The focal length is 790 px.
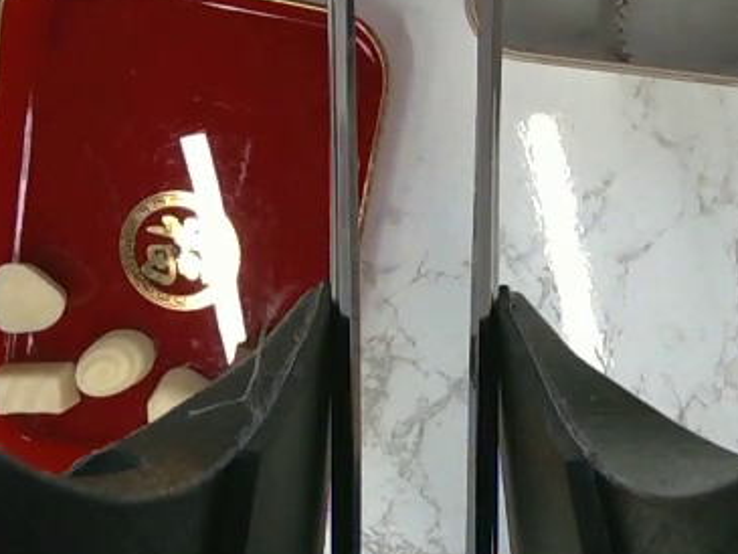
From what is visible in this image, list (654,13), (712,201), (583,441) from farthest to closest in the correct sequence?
1. (712,201)
2. (654,13)
3. (583,441)

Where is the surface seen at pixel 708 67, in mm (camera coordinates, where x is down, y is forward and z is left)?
(-86, 311, -140)

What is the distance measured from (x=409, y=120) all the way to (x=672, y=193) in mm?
119

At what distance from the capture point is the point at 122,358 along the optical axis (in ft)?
1.216

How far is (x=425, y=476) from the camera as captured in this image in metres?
0.386

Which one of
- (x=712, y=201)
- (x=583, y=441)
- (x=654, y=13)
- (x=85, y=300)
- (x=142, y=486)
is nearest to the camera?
(x=142, y=486)

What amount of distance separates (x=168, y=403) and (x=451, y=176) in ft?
0.538

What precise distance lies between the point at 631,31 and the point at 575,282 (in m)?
0.114

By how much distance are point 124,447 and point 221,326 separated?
0.295 m

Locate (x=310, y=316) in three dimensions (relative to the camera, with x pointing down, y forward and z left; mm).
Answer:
(6, 129, 9)

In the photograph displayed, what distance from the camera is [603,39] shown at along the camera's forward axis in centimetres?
30.3

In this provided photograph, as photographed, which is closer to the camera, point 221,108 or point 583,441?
point 583,441

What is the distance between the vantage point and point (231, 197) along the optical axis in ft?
1.171

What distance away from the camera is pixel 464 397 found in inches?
14.66

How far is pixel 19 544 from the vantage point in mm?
35

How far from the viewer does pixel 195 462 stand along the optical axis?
3.01 inches

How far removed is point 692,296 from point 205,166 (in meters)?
0.225

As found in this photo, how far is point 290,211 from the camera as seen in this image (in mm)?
355

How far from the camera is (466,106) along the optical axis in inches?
13.16

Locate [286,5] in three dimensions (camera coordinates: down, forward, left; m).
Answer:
(-0.109, 0.312, 0.033)

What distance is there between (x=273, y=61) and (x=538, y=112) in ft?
0.382

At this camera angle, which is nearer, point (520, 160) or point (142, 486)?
point (142, 486)

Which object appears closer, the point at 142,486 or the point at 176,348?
the point at 142,486
